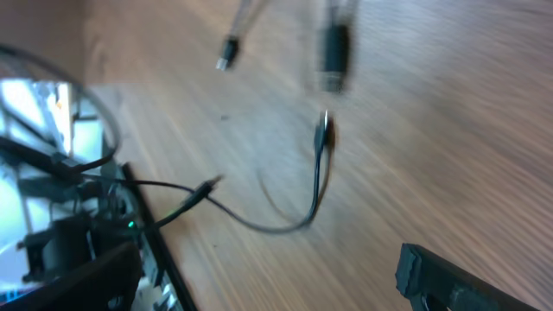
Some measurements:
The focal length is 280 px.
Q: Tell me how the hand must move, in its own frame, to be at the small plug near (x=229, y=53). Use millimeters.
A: Left 42 millimeters / up 49 millimeters / forward 202 millimeters
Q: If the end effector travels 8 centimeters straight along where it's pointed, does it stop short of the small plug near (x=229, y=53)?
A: Yes
